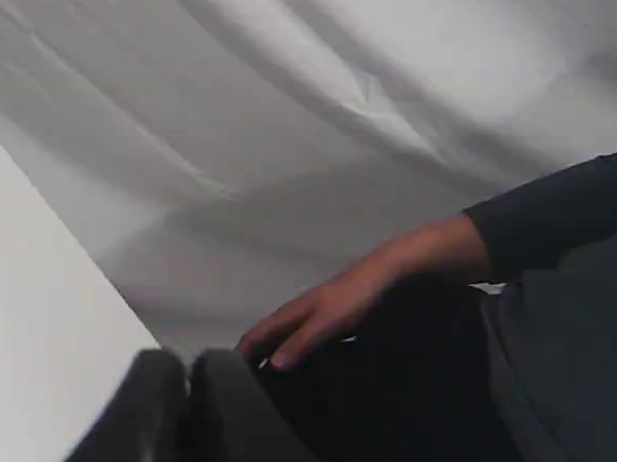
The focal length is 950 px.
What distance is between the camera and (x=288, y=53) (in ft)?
3.375

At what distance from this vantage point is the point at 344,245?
120.7cm

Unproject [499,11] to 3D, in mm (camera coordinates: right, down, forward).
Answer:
(206, -239, 1059)

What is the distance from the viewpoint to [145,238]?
1.255 meters

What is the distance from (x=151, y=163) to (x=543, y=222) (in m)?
0.596

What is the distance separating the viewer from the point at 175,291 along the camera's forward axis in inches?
50.51

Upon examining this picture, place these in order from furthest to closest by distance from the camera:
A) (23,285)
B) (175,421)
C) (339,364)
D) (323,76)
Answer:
1. (323,76)
2. (339,364)
3. (23,285)
4. (175,421)

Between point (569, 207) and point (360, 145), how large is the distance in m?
0.413

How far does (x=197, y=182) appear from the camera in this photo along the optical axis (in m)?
1.185

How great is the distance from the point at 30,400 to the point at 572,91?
770 millimetres

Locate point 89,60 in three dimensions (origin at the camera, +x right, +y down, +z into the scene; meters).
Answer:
(-0.257, -0.201, 1.090)

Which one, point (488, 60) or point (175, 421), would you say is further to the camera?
point (488, 60)

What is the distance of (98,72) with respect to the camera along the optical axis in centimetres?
109.8

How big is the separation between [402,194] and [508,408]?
547 mm

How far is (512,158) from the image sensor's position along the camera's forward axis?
108.9 centimetres

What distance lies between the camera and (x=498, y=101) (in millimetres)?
1068

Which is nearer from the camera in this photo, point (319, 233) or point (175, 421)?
point (175, 421)

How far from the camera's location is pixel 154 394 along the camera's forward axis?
100 mm

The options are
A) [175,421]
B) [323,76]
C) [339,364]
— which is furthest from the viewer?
[323,76]

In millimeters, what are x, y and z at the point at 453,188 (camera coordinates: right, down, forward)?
(165, -49, 1117)

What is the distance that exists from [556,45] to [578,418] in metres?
0.608

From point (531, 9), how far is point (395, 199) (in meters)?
0.258
